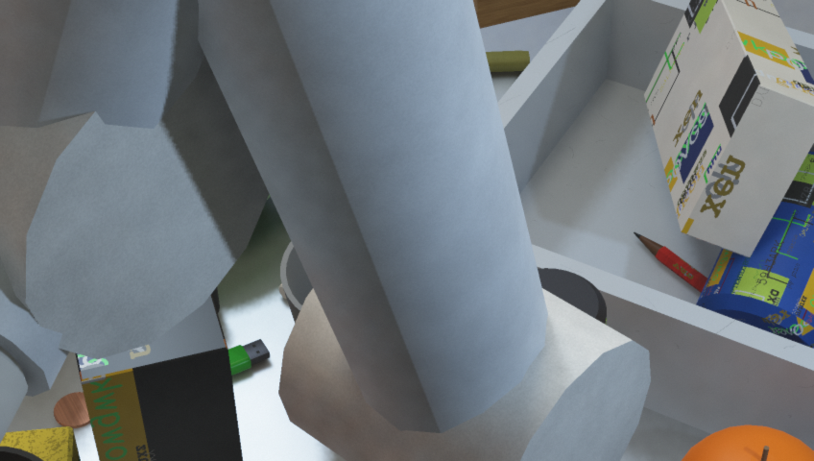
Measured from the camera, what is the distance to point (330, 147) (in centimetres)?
43.2

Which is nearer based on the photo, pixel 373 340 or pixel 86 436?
pixel 373 340

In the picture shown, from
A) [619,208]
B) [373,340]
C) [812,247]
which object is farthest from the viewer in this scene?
[619,208]

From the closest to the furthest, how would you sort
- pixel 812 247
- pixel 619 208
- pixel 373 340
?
1. pixel 373 340
2. pixel 812 247
3. pixel 619 208

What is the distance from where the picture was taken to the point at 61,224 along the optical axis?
1.408 feet

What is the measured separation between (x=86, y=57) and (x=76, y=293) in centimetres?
7.8

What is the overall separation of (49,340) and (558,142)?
614 millimetres

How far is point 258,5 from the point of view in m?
0.386

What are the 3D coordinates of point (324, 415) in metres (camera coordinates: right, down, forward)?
(-0.031, 0.070, 0.608)

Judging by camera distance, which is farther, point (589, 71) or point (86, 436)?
point (589, 71)

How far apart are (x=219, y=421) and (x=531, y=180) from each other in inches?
13.65

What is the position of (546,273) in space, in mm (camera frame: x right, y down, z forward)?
(66, 20, 754)

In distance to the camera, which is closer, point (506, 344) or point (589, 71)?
point (506, 344)

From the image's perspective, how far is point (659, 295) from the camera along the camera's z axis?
0.825m

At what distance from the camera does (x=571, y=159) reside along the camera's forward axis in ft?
3.313

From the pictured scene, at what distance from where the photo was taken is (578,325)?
587 mm

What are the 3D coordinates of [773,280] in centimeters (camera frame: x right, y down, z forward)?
(18.7, 2.6, 82.1)

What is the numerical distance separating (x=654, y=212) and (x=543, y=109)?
9.1 centimetres

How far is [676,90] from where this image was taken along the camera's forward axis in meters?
0.928

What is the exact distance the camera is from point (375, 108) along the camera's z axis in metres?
0.421

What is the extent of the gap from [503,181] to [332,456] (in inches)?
15.21

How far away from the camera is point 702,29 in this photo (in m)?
0.920
